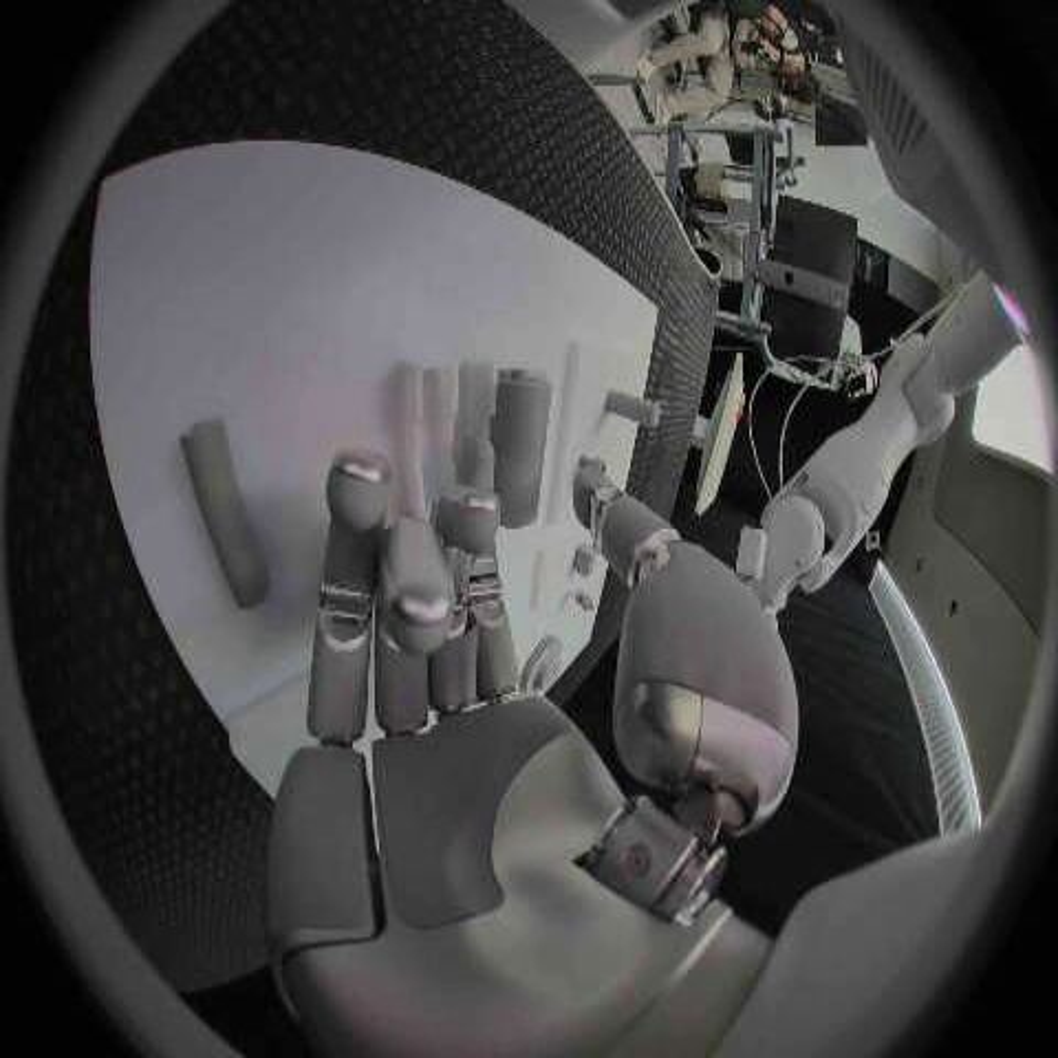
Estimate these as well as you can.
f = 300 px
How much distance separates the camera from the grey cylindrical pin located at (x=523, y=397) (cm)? 12.3cm
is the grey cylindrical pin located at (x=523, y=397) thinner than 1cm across No
